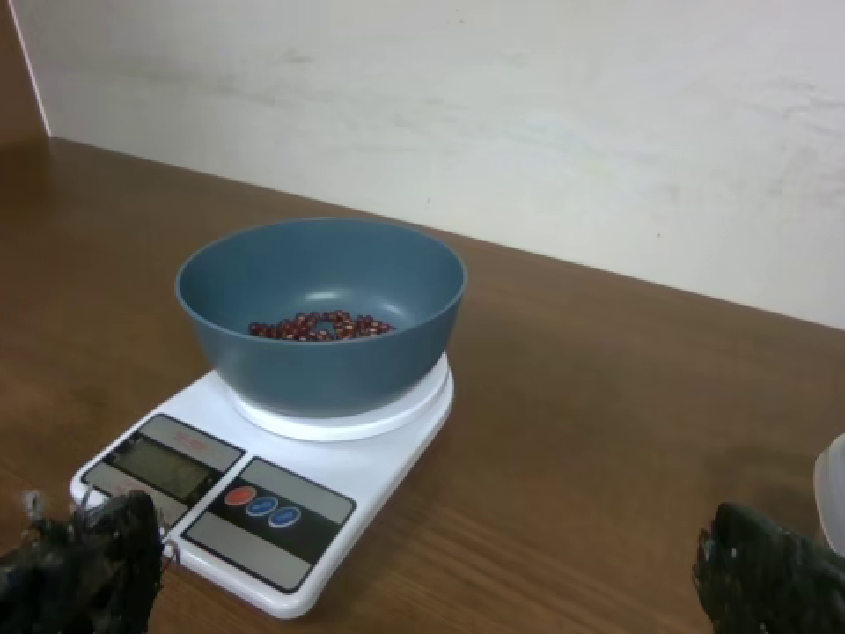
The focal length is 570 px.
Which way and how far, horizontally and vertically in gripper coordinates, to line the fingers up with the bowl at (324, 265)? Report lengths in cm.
8.5 centimetres left and 6.7 centimetres down.
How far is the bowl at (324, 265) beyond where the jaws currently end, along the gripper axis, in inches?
12.6 inches.
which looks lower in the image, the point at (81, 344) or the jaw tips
The jaw tips.
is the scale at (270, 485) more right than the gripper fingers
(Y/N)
N.
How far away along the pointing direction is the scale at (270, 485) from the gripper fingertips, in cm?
16.3 centimetres.
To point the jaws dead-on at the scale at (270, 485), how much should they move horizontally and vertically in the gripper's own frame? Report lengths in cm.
9.0 centimetres left and 13.4 centimetres down.
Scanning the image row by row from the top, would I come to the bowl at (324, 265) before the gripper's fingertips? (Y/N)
Y.
